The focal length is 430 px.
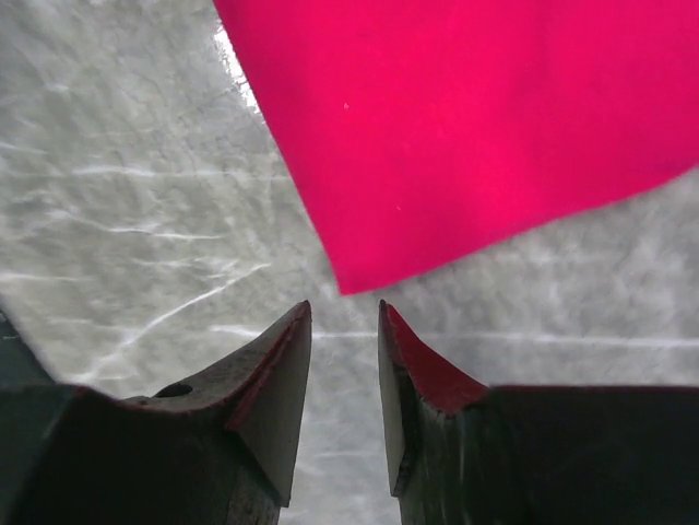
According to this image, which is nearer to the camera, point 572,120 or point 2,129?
point 572,120

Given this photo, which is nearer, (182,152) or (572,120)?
(572,120)

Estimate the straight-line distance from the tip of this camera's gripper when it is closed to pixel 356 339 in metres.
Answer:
0.069

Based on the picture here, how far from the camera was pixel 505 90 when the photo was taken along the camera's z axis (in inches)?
6.49

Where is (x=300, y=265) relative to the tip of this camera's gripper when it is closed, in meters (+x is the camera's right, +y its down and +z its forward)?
(-0.022, -0.016, 0.055)

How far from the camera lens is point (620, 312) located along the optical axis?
0.197 m

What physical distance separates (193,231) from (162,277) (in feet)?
0.103

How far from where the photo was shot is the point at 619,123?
165 millimetres

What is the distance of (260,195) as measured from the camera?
19.4 centimetres

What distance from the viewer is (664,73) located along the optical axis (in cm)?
15.8

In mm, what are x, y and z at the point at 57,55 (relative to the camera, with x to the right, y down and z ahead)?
(-129, -88, 182)

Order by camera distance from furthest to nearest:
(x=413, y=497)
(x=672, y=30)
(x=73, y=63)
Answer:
1. (x=73, y=63)
2. (x=672, y=30)
3. (x=413, y=497)

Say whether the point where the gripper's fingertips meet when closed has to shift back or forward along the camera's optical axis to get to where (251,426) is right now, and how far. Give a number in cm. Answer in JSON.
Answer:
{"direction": "back", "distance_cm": 7.3}

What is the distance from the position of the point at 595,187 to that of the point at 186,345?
20.9cm

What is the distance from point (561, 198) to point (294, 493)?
219mm

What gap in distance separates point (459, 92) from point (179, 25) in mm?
116

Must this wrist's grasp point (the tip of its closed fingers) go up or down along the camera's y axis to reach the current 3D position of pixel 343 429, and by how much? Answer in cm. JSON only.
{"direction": "down", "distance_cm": 7.4}

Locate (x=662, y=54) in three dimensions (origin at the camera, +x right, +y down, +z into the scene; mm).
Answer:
(112, -76, 156)

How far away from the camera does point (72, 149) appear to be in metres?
0.195

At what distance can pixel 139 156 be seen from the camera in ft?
0.635

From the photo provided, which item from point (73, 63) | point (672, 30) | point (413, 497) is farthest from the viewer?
point (73, 63)

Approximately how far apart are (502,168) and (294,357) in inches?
4.51

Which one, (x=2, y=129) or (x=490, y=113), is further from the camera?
(x=2, y=129)

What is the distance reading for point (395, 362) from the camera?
0.308ft

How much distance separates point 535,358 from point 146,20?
0.229 meters

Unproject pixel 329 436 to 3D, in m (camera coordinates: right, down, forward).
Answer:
(-0.016, 0.098, 0.237)

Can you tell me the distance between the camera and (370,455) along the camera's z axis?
23.9cm
